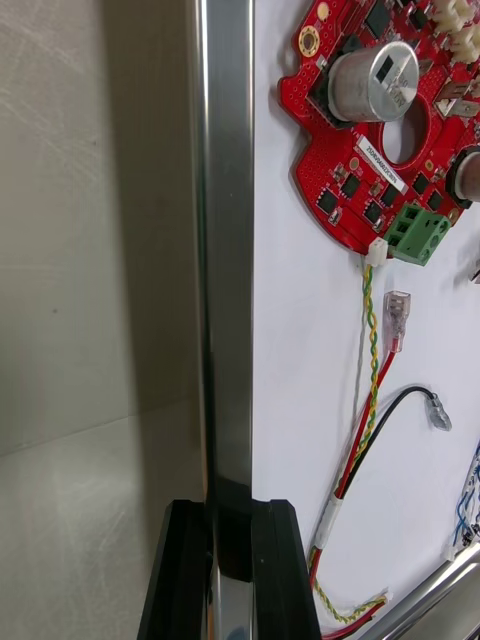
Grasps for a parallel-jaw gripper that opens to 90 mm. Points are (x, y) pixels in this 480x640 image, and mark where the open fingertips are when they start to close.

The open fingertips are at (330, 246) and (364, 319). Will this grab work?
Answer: No

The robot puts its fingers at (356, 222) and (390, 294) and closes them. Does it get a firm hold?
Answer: No

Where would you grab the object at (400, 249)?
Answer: [[381, 198], [412, 274]]

